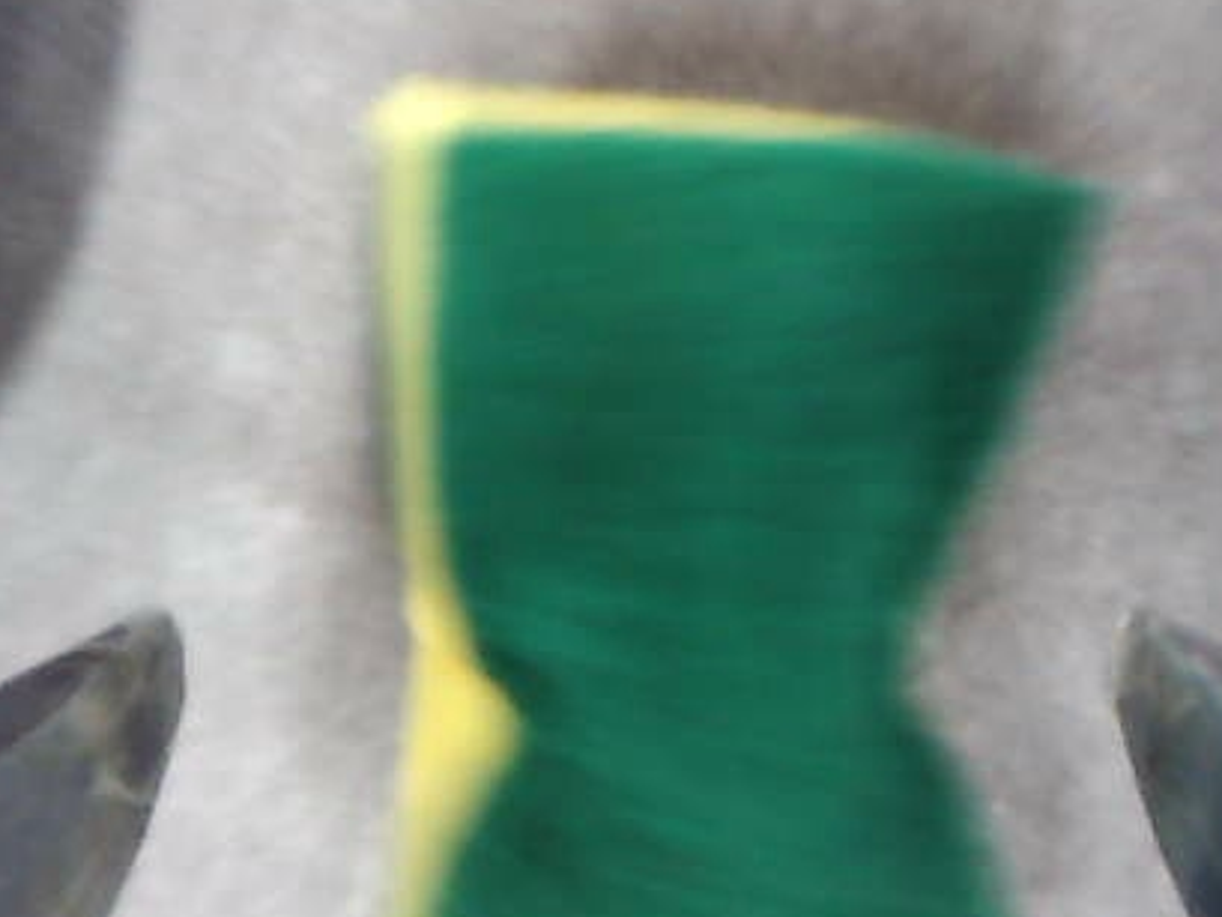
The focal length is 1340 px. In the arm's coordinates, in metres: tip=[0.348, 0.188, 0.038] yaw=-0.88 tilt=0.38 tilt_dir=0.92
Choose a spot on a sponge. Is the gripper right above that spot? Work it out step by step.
Sponge: pixel (694, 628)
Spot straight below the gripper: (656, 644)
Offset right in the picture ≈ 0.004 m
Offset up in the picture ≈ 0.002 m
Picture right, in the arm's axes = (cos(yaw), sin(yaw)) = (cos(-0.88), sin(-0.88)) = (0.637, -0.771)
Picture up, in the arm's axes = (-sin(yaw), cos(yaw)) = (0.771, 0.637)
Move = offset right × picture right + offset up × picture up = 0.004 × (0.637, -0.771) + 0.002 × (0.771, 0.637) = (0.004, -0.002) m
Goal = tip + move = (0.348, 0.188) + (0.004, -0.002) = (0.352, 0.186) m
Length of the move = √(0.004² + (-0.002)²) = 0.004 m
Lined up (within 0.02 m)? 0.004 < 0.02, so yes
